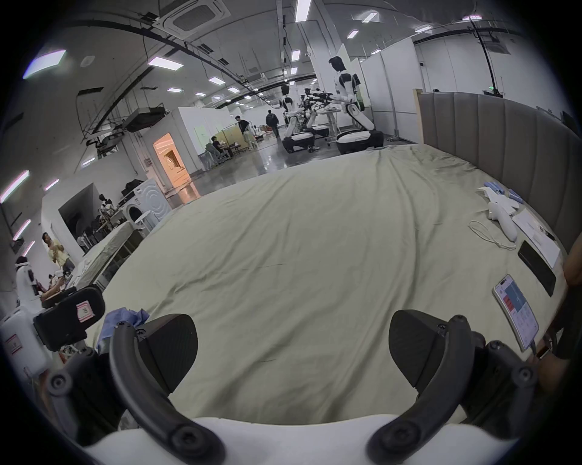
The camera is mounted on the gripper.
How far off is the spot at (191, 270) from whoever took this picture?
=> Approximately 45 cm.
I'm wondering how far the spot at (149, 177) is from the spot at (191, 270).
=> Approximately 814 cm.
In the actual world, the spot at (167, 351) is how far from the spot at (163, 118)?
=> Approximately 862 cm.
What's the camera's distance to the spot at (163, 118)?
=> Approximately 487 cm.
The spot at (242, 170) is how far from the camera?
=> Approximately 427 cm.
If I'm looking through this camera, how far away is the spot at (211, 186)?
=> Approximately 406 cm.
